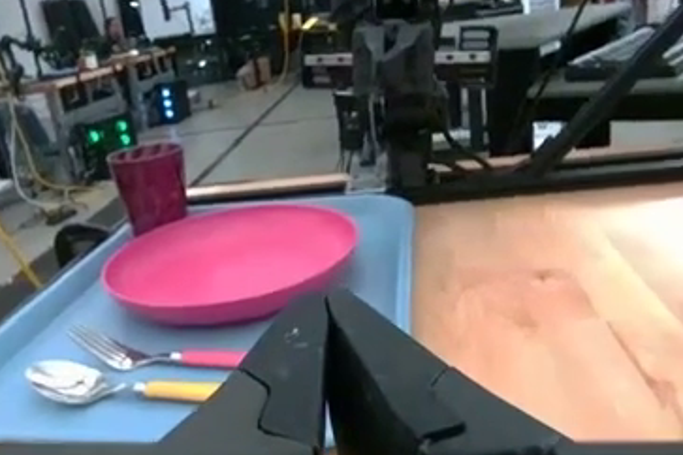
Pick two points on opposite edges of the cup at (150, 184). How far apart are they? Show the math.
Physical size ≈ 7.6 cm
Edges: (121, 195), (183, 173)
Apparent size = √((183 - 121)² + (195 - 173)²) = 66 px
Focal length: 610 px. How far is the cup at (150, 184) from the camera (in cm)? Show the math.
Distance from the camera = focal length × physical size / apparent size = 610 × 7.6 / 66 = 70.2 cm
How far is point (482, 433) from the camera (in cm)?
5.8
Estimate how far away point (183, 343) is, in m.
0.507
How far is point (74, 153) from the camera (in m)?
5.096
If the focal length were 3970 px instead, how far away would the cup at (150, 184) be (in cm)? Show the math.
Distance from the camera = focal length × physical size / apparent size = 3970 × 7.6 / 66 = 457.2 cm
